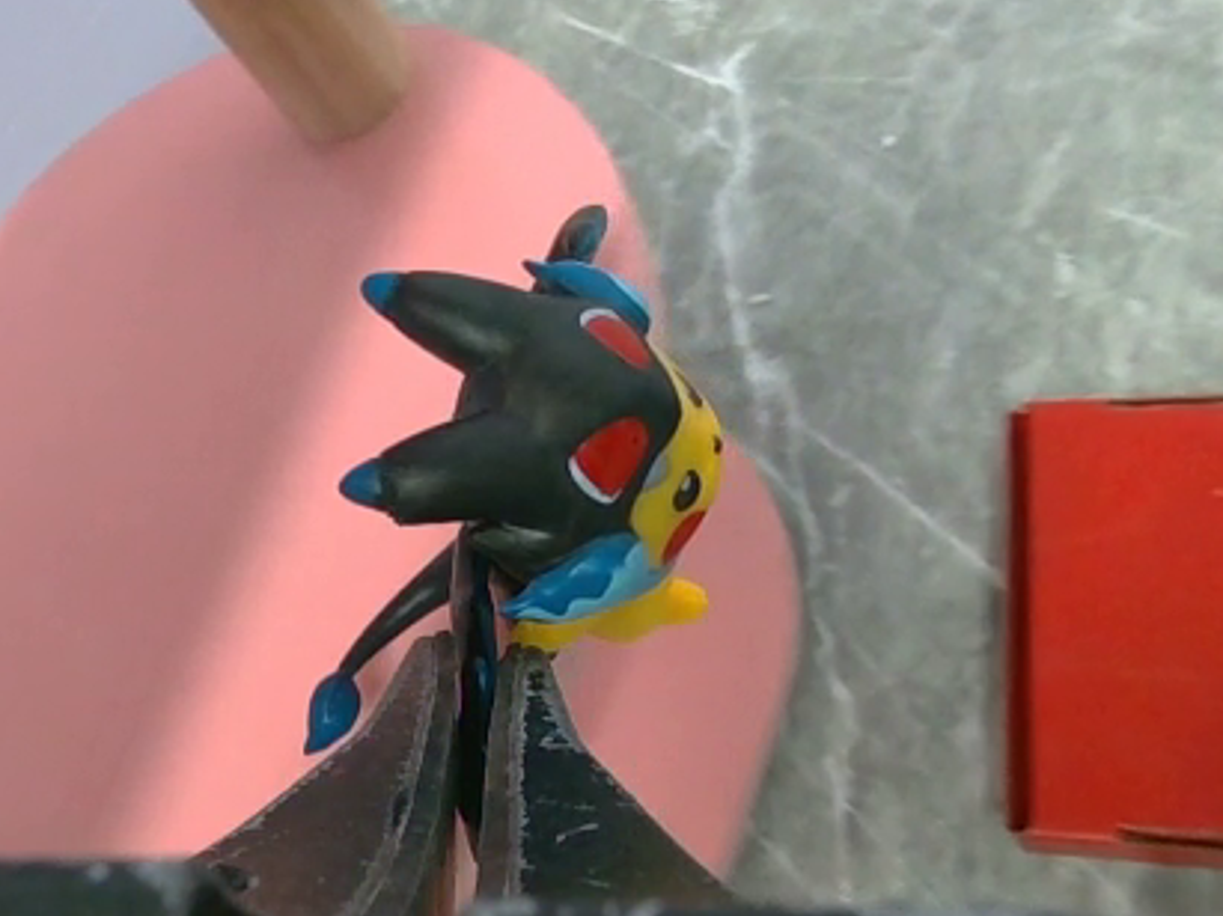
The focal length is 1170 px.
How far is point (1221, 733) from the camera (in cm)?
29.7
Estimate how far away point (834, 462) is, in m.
0.388
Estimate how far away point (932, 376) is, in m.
0.387
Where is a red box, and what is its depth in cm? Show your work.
Position in the image: (1185, 730)
Endpoints: (1191, 400), (1191, 863)
Apparent size = 863 - 400 = 463 px
True size ≈ 12.8 cm
Distance = focal length * true size / apparent size = 1170 * 12.8 / 463 = 32.3 cm
